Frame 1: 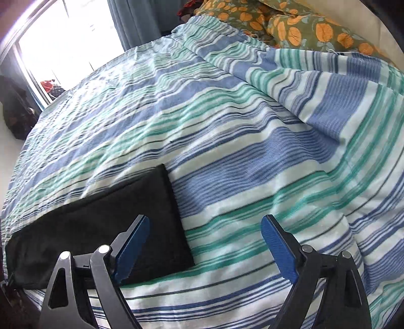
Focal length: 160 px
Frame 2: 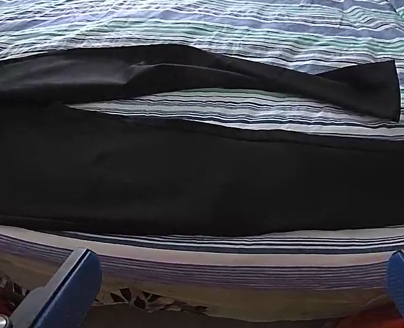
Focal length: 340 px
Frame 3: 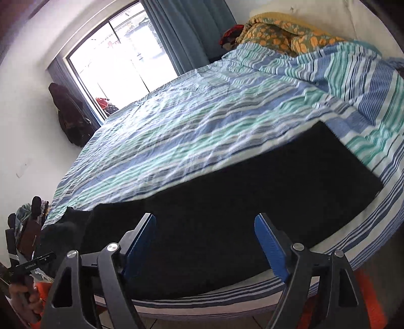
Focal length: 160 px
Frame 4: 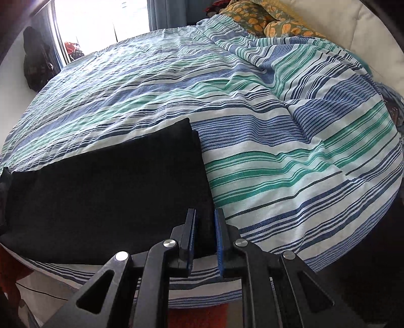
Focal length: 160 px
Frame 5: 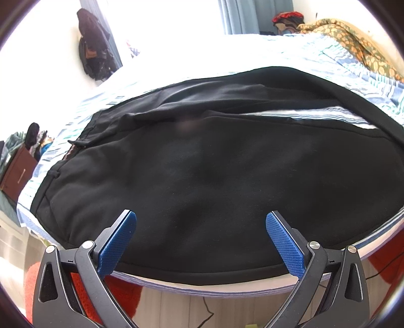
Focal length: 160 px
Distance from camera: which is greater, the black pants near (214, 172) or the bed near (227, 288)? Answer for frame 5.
the black pants
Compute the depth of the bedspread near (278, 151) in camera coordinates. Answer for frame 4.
around 16.8 cm
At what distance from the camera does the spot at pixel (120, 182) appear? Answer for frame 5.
around 15.9 cm
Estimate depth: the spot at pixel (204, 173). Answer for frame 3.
around 23.8 cm
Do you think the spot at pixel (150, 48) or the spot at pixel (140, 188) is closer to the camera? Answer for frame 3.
the spot at pixel (140, 188)
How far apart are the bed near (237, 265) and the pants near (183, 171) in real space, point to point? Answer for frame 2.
around 12.6 cm
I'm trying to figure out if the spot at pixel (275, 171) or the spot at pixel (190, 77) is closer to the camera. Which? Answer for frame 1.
the spot at pixel (275, 171)
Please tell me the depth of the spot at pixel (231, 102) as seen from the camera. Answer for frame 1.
around 23.7 cm
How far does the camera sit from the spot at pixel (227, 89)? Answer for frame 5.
around 27.2 cm
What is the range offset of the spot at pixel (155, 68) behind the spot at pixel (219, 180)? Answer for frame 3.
around 189.0 cm
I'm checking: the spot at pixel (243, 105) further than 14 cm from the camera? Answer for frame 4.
yes
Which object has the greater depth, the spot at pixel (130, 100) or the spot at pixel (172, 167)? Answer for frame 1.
the spot at pixel (130, 100)
